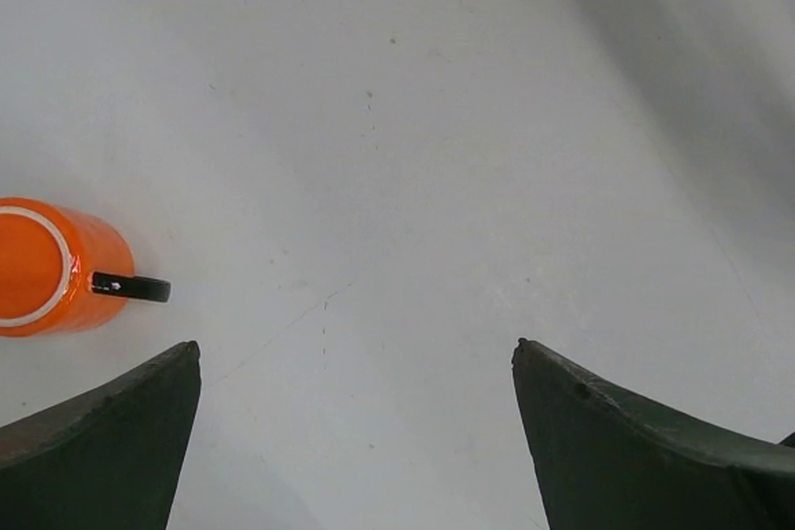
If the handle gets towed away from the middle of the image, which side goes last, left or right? Right
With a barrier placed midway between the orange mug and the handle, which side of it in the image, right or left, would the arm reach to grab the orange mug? Left
